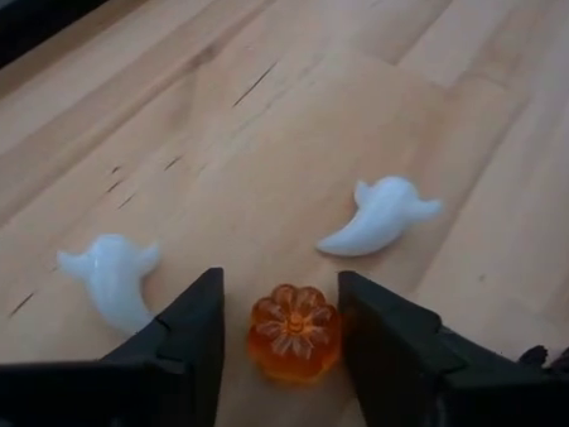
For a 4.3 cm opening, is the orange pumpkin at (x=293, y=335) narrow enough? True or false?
True.

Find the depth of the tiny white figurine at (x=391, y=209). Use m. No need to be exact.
0.11 m.

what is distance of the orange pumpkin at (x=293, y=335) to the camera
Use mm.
93 mm.

